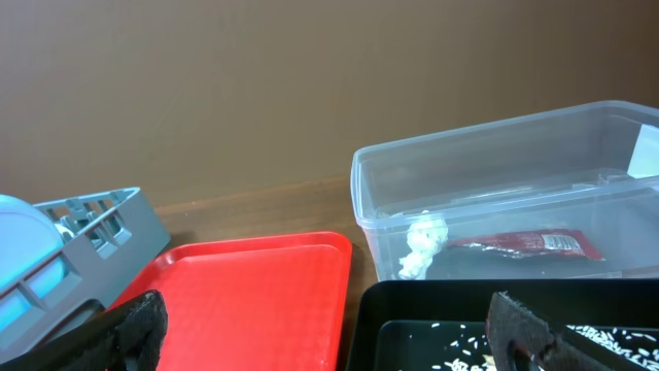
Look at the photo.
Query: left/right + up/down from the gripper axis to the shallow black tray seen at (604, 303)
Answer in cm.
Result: 21.3cm to the right, 11.7cm down
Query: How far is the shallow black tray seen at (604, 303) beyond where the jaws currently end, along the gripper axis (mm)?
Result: 123mm
